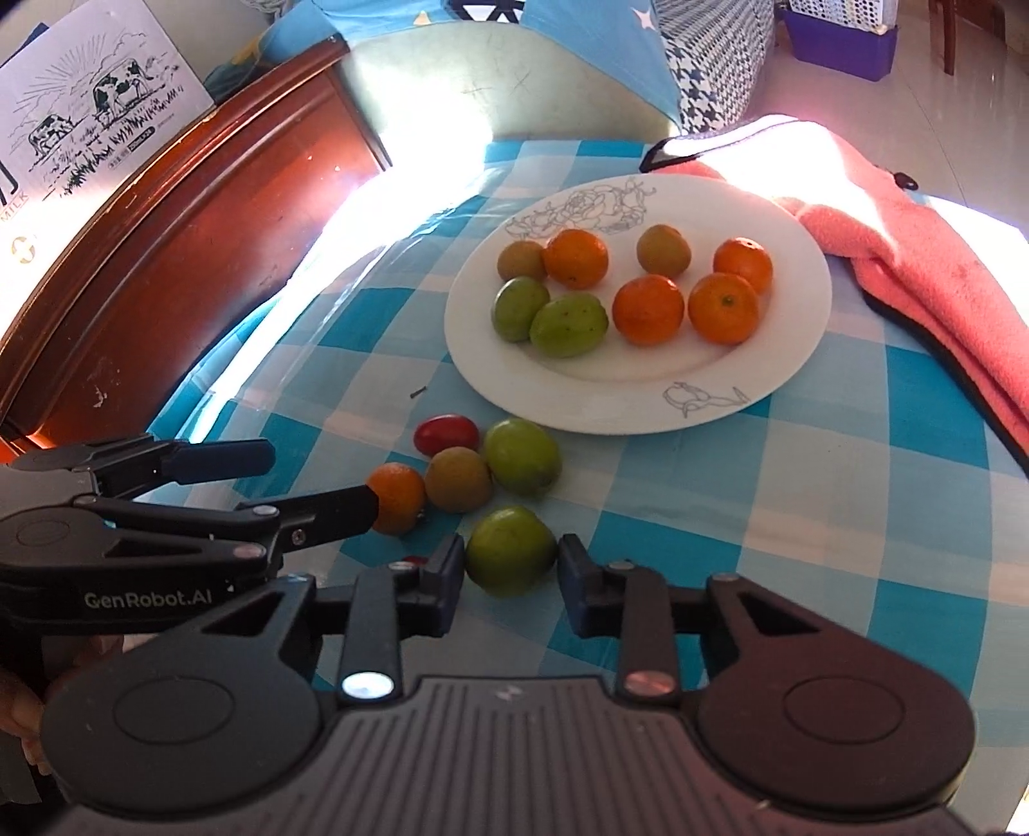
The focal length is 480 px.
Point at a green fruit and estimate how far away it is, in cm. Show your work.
Position in the image: (521, 455)
Edges: (484, 436), (557, 479)
Size in the image = √((557 - 484)² + (479 - 436)²) = 85 px
Physical size ≈ 3.5 cm
Depth = focal length × physical size / size in the image = 480 × 3.5 / 85 = 19.8 cm
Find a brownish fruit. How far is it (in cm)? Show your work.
Position in the image: (458, 479)
Edges: (450, 447), (465, 513)
Size in the image = √((465 - 450)² + (513 - 447)²) = 68 px
Physical size ≈ 2.7 cm
Depth = focal length × physical size / size in the image = 480 × 2.7 / 68 = 19.1 cm
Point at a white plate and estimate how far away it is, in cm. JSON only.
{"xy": [797, 309], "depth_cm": 18.6}
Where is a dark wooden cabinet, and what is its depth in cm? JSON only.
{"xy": [173, 270], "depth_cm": 31.2}
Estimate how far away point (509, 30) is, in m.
0.291
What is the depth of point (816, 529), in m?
0.150
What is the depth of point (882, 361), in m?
0.173
